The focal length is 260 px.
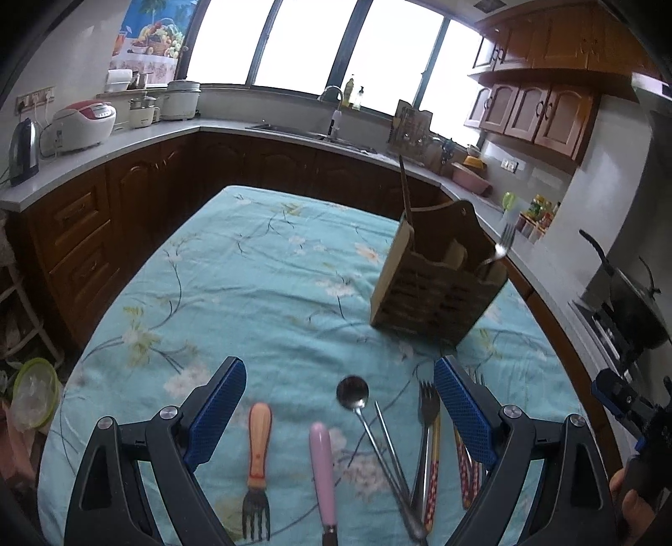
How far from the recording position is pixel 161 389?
16.5cm

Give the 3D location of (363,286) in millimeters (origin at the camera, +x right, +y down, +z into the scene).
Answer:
(34, -1, 359)

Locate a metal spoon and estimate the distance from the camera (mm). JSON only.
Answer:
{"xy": [354, 395], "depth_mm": 221}

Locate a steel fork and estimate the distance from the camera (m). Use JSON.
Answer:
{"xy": [426, 420], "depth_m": 0.217}

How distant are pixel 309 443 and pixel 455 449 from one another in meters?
0.14

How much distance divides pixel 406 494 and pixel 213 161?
1403 mm

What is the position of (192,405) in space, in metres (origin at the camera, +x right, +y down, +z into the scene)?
(-0.045, 0.036, 0.066)

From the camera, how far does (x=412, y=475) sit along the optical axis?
0.17 metres

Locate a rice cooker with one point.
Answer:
(84, 126)

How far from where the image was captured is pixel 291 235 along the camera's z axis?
0.41 meters

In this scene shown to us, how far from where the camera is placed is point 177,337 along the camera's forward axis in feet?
0.68

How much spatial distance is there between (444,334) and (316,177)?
3.609 ft

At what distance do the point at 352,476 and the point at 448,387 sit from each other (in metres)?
0.13

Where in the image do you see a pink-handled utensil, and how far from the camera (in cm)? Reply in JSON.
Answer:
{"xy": [324, 462], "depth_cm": 16.4}

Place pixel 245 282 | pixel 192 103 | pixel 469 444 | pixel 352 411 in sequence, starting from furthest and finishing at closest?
1. pixel 192 103
2. pixel 245 282
3. pixel 352 411
4. pixel 469 444

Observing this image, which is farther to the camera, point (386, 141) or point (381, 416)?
point (386, 141)

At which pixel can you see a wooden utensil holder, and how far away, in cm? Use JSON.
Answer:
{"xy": [436, 290], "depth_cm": 27.3}

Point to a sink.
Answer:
(294, 130)

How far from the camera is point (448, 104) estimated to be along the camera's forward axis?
4.391 feet

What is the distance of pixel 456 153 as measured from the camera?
1454 mm

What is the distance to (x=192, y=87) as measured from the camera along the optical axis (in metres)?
0.98

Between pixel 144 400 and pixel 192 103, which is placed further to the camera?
pixel 192 103

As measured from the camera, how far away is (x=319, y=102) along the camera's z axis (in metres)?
1.41
